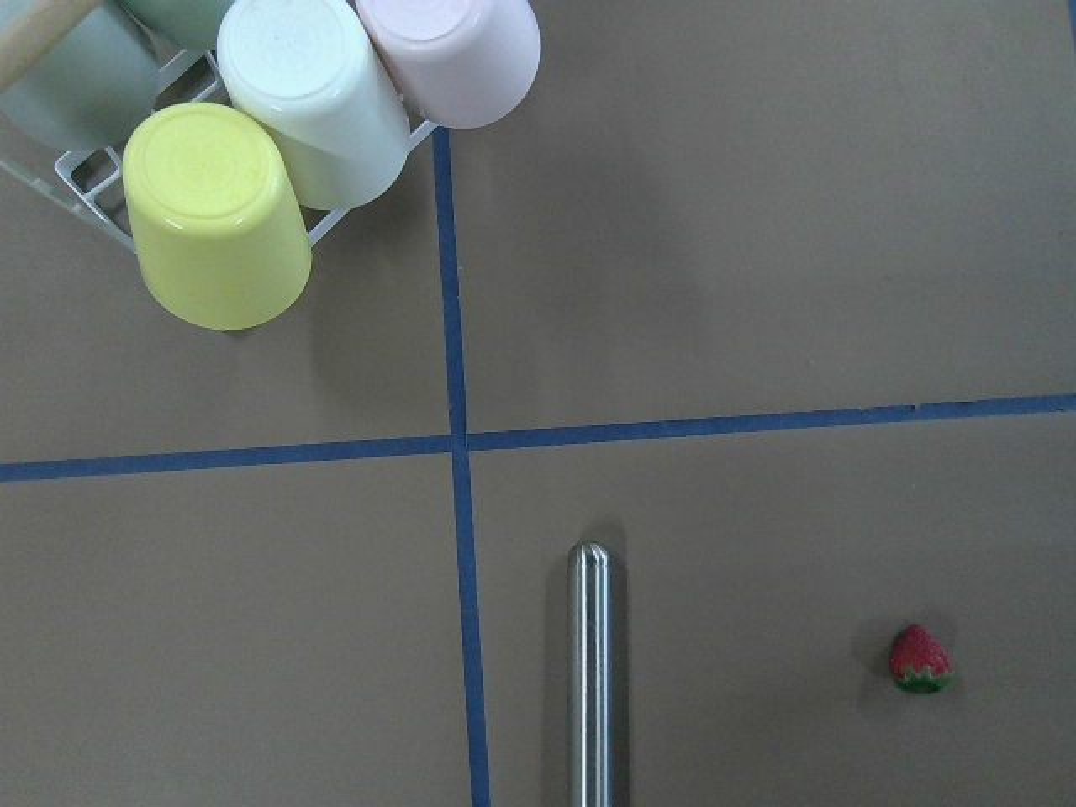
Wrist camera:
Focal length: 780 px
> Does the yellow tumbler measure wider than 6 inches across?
No
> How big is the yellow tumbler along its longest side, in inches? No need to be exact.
4 inches
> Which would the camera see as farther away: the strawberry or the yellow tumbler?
The strawberry
